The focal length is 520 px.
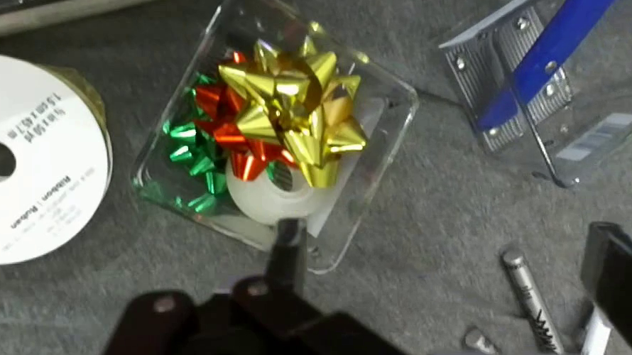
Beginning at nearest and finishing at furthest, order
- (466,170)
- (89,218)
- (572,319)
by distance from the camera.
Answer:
(89,218) < (466,170) < (572,319)

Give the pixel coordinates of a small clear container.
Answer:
[388,143]

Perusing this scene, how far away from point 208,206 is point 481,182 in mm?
186

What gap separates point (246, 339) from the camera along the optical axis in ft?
0.37

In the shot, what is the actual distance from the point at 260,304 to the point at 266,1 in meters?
0.16

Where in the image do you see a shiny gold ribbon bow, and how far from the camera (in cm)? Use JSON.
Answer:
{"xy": [292, 104], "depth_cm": 22.2}

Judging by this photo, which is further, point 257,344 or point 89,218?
point 89,218

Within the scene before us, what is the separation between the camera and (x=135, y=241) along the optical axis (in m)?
0.29

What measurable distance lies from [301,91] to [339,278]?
0.15 m

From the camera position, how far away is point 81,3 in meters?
0.24

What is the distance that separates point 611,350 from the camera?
0.39 m

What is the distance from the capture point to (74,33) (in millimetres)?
275

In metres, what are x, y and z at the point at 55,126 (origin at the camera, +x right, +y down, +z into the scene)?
(-0.124, -0.024, 0.260)

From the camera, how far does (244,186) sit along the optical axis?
0.814 ft

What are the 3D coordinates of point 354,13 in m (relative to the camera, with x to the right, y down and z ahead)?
(0.023, -0.098, 0.313)

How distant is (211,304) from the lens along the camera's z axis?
11.8 centimetres

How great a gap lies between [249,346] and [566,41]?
0.26 meters

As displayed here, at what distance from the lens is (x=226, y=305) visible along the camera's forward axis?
116 mm

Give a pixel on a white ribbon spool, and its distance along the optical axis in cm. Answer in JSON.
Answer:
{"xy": [34, 197], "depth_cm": 26.2}
